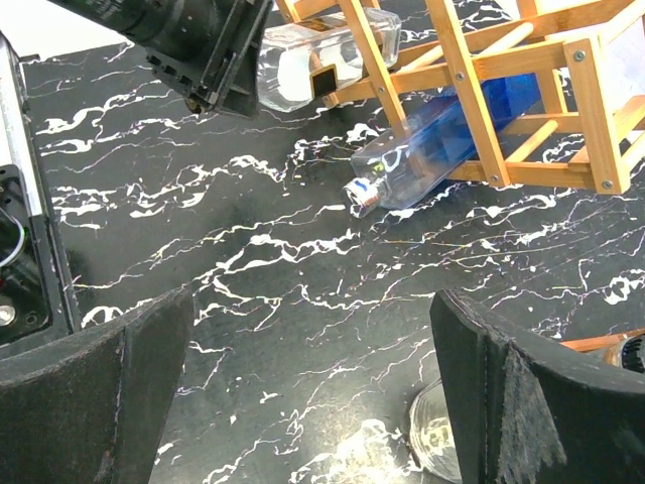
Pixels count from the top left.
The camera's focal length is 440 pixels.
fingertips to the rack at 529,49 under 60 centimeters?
Yes
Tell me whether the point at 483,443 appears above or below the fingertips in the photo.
Below
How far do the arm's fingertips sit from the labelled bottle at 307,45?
35.6 centimeters
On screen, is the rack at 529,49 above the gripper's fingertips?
Yes
